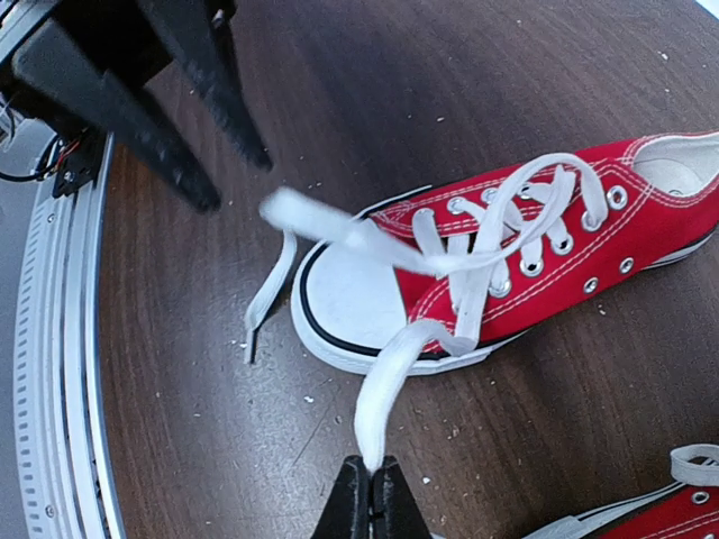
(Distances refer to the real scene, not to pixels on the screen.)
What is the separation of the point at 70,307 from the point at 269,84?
0.255m

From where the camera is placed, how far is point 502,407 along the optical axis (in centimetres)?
16.9

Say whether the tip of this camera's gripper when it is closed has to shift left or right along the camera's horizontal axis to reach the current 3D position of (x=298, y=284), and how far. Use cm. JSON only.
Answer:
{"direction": "left", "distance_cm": 3.1}

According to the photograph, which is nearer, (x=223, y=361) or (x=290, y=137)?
(x=223, y=361)

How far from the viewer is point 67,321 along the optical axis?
0.245 m

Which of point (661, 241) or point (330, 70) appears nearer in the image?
point (661, 241)

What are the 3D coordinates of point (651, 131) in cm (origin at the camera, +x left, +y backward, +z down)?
(-20.5, -20.8, -9.7)

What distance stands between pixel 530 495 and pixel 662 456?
0.075 meters

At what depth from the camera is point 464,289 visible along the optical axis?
145 mm

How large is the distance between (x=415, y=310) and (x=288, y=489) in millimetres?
116

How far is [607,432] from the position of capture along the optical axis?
151 millimetres

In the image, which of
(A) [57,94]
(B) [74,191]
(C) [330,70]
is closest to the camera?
(A) [57,94]

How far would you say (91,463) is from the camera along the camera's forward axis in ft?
0.641

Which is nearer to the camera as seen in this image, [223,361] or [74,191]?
[223,361]

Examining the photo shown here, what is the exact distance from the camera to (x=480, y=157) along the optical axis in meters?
0.225

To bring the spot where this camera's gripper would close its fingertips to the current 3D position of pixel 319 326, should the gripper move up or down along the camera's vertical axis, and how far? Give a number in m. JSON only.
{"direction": "up", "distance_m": 0.030}

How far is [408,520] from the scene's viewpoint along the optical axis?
2.43 inches

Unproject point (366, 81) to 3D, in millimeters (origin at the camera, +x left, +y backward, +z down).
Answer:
(-1, -273, -145)

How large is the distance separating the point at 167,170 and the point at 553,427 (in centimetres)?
19.0

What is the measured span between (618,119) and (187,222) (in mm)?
320

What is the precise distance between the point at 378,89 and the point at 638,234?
21.0 centimetres

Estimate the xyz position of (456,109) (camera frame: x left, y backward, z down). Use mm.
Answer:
(-64, -245, -110)

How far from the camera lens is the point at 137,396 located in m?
0.209

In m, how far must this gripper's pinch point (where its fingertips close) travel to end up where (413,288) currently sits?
0.081

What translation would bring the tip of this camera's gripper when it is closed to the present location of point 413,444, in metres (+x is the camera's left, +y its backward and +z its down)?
(-0.022, -0.078, 0.031)

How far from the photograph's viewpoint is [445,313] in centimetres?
14.8

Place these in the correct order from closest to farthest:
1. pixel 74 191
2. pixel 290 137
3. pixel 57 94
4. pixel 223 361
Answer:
pixel 57 94 < pixel 223 361 < pixel 290 137 < pixel 74 191
